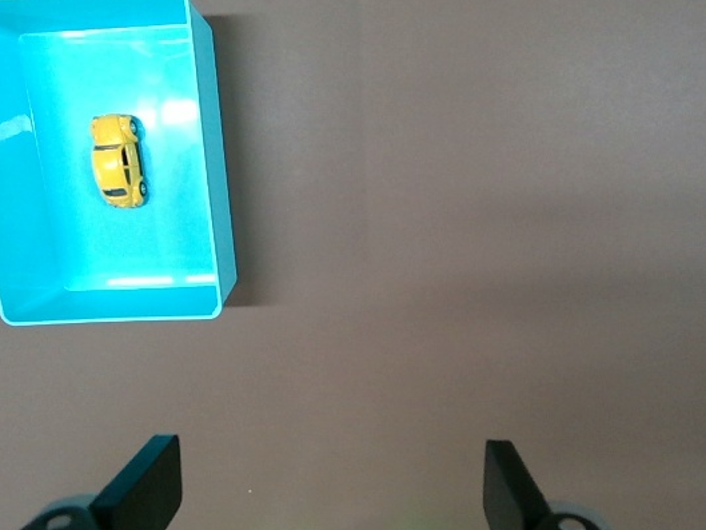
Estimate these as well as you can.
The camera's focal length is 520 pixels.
<question>How far off is point [75, 179] from whoever took this picture, in cm? Answer in JSON.</question>
<answer>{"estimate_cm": 62.1}</answer>
<question>In three-dimensional space, how far apart are point [230, 128] and point [553, 52], in cm? Answer in JSON.</question>
<answer>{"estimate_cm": 37.3}</answer>
<question>Is point [296, 305] more than 45 cm from where the picture was taken? Answer in JSON.</question>
<answer>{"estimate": true}</answer>
<question>Depth to point [553, 52], please. Use cm. Answer in JSON.</question>
<answer>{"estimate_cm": 56.9}</answer>
<question>Based on this photo, what's the distance between point [431, 342] and point [192, 94], in cm? Answer in JSON.</question>
<answer>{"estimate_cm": 40.9}</answer>
<question>Point [40, 24]: more than 71 cm from the lens or not? Answer in JSON.</question>
<answer>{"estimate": false}</answer>
